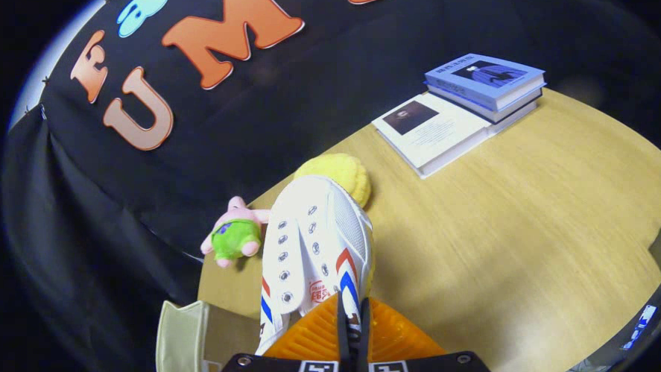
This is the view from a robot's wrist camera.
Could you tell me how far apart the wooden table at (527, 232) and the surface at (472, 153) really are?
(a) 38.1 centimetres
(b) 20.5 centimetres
b
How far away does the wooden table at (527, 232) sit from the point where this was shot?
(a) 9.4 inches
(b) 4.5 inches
a
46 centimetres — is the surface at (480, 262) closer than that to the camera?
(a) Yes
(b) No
a
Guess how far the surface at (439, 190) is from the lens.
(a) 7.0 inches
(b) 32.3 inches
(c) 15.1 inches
c
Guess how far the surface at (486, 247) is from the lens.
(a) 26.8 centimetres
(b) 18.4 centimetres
a
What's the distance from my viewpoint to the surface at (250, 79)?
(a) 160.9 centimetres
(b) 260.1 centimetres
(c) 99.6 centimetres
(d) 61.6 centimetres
d
